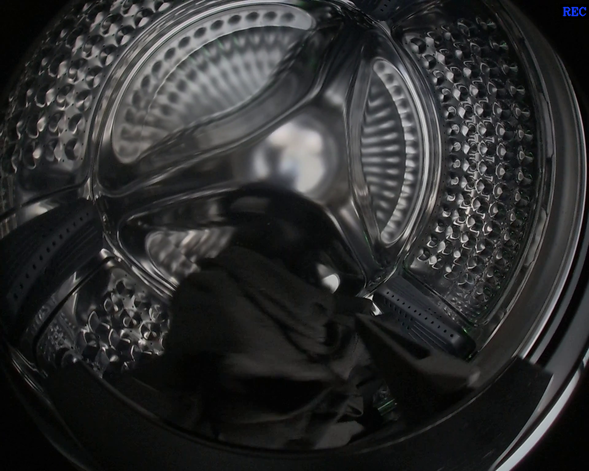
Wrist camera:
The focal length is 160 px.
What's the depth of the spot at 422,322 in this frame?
150mm
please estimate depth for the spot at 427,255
224mm
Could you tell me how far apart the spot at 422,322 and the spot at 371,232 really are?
139mm
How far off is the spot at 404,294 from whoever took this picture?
202mm
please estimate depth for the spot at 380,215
219mm
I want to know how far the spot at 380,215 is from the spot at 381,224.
16mm
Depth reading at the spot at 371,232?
213mm
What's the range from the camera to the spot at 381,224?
228mm
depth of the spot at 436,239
213mm
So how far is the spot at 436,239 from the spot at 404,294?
112mm
